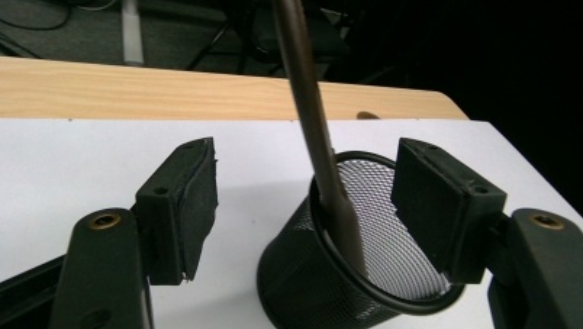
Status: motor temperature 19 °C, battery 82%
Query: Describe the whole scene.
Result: A black mesh cup sits tilted in view on a white surface, with a long dark rod-like object standing in it. Two black gripper fingers reach in from the left and right. Behind the white surface are a light wooden edge and a dark floor area with some cables.
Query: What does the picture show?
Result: A robot gripper's black fingers are open around a long dark object standing in a black mesh holder on a white surface.
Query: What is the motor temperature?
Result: The motor temperature is 19 °C.
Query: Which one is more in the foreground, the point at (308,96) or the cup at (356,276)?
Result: the point at (308,96)
